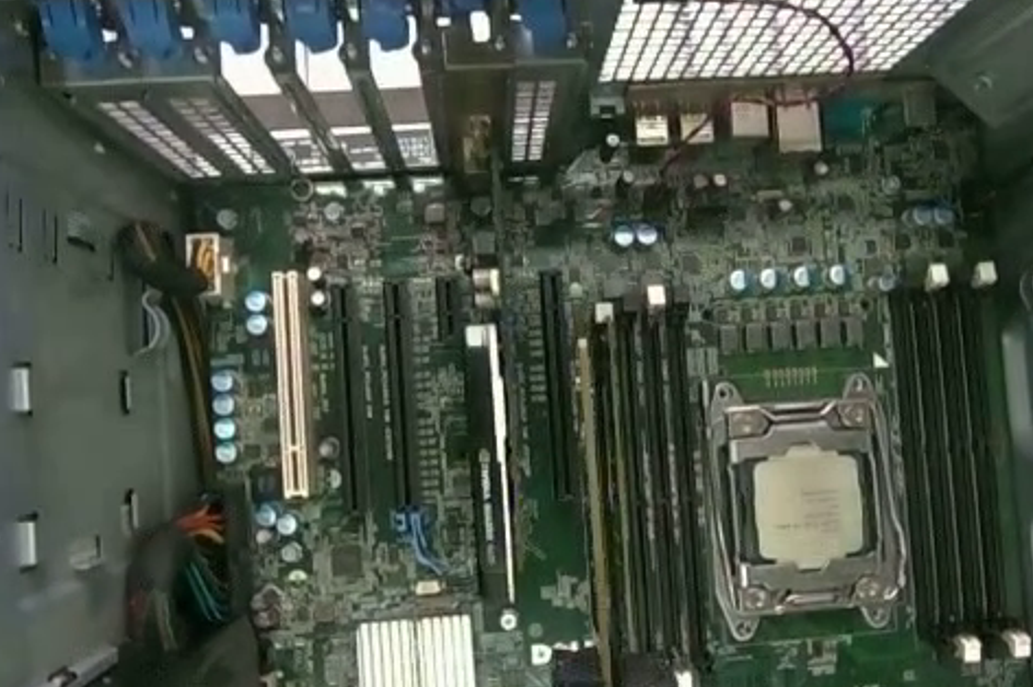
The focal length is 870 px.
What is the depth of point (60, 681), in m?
0.220
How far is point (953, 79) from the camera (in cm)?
31.0
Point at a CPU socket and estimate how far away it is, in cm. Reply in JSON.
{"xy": [804, 506], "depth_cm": 34.4}
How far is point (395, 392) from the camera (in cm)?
34.1
